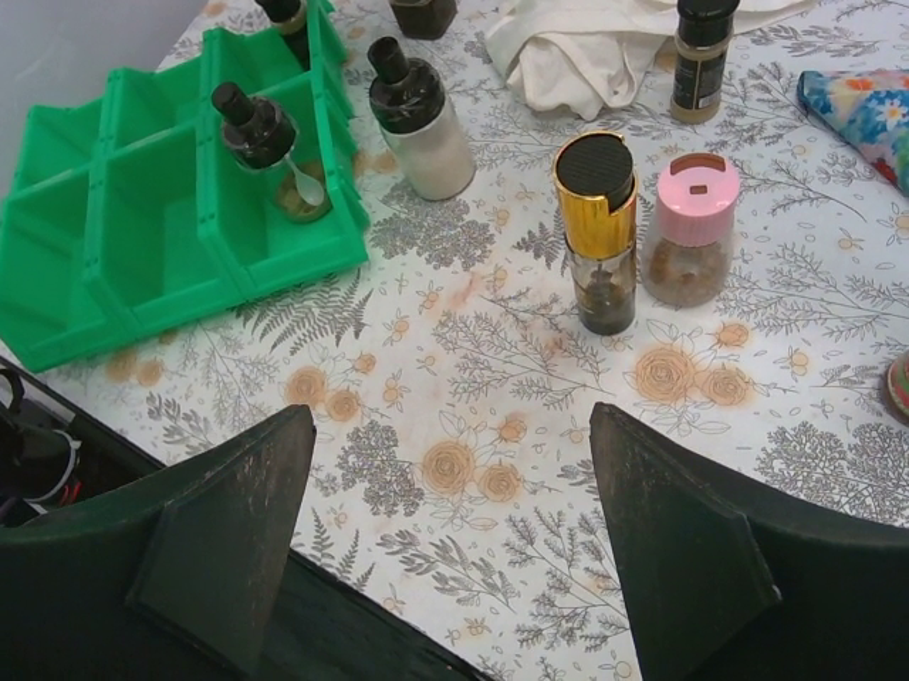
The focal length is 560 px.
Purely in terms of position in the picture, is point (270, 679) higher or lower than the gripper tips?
Lower
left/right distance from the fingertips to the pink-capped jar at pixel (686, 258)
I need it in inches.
Right: 6.0 inches
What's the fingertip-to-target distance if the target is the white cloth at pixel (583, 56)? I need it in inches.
17.0 inches
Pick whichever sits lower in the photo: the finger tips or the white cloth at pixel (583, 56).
The finger tips
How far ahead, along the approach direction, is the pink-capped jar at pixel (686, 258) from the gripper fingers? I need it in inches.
7.8 inches
